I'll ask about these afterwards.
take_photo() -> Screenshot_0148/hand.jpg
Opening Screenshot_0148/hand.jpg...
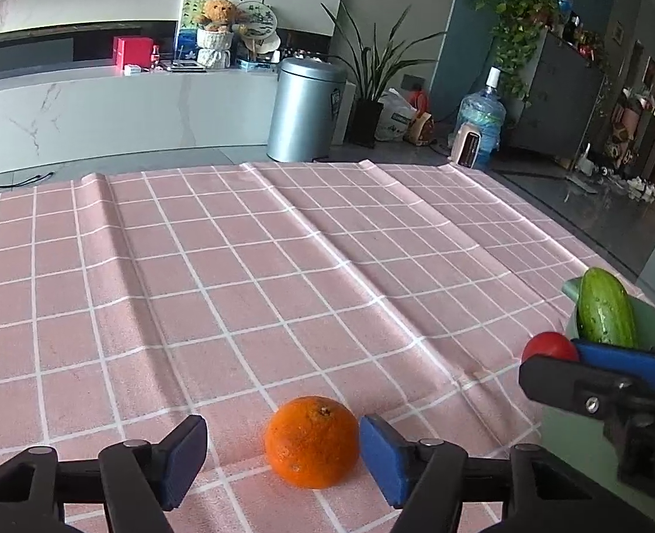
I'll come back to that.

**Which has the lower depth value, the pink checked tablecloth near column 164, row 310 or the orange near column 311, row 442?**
The orange is nearer the lens.

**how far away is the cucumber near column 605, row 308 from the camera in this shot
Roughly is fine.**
Around 8 inches.

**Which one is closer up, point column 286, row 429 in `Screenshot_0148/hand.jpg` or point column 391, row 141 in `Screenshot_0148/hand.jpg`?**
Point column 286, row 429 in `Screenshot_0148/hand.jpg` is nearer.

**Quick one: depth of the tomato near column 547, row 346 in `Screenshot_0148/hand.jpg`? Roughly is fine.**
I'd estimate 6 inches.

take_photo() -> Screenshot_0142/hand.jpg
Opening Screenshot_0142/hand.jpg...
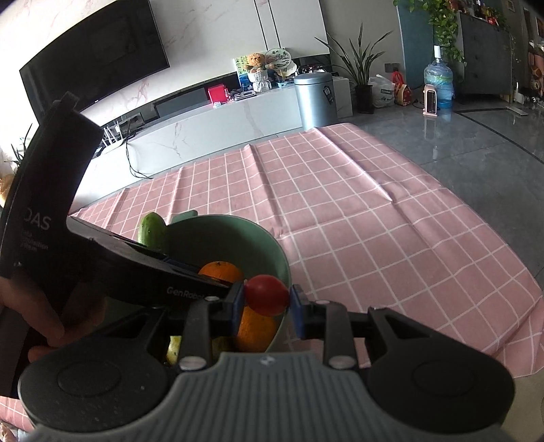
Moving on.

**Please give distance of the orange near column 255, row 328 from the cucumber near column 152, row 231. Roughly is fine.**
About 5 inches.

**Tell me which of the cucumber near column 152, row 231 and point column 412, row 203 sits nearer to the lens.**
The cucumber near column 152, row 231, by the look of it.

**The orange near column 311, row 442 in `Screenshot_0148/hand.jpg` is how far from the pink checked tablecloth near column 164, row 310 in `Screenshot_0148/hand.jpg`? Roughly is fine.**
Estimated: 6 inches.

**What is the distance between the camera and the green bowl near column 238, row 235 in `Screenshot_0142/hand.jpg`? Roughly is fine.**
It's roughly 10 inches from the lens.

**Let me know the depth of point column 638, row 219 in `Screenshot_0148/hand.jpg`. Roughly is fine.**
Somewhere near 116 inches.

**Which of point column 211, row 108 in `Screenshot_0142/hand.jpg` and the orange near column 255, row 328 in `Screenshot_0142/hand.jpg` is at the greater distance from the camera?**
Point column 211, row 108 in `Screenshot_0142/hand.jpg`, by depth.

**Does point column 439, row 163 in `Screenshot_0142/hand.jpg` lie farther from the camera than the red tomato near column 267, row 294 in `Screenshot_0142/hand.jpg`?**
Yes.

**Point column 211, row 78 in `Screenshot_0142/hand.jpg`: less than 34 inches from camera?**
No.

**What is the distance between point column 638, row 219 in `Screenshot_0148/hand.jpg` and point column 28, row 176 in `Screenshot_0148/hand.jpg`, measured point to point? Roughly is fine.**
About 157 inches apart.

